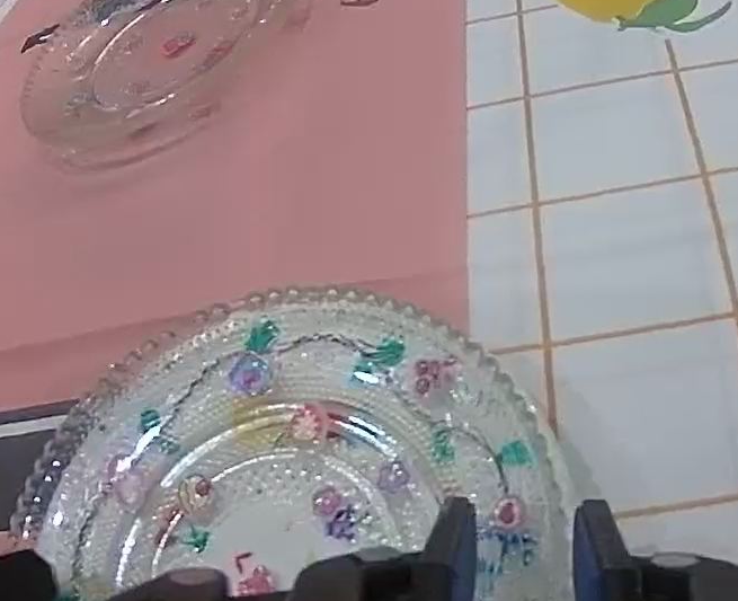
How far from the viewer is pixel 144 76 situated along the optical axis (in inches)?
14.30

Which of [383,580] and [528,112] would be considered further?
[528,112]

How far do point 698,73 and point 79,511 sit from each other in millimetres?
223

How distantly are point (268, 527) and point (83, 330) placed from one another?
12.5cm

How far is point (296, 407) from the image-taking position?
20.2 centimetres

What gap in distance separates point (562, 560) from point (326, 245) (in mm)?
137

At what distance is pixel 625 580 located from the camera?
9.4cm

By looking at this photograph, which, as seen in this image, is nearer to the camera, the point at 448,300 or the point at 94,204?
the point at 448,300

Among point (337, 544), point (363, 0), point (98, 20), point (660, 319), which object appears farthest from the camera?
point (98, 20)

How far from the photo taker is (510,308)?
0.223 metres

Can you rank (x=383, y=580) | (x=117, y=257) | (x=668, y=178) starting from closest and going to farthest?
(x=383, y=580), (x=668, y=178), (x=117, y=257)

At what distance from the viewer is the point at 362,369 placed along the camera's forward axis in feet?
0.650

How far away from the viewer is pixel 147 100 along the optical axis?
0.349m

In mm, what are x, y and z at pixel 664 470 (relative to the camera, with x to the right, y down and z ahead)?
(66, 39, 182)

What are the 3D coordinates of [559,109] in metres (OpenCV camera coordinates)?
(0.059, -0.061, 0.259)

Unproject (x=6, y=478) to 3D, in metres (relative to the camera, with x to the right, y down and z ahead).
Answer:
(-0.122, 0.057, 0.258)

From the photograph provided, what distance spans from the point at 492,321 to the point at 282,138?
0.390ft

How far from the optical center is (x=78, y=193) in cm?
33.1

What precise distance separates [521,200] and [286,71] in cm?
12.7

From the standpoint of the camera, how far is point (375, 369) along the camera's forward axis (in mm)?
197

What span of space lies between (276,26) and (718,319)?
230 millimetres

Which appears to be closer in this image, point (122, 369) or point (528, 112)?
point (122, 369)

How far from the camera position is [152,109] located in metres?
0.343
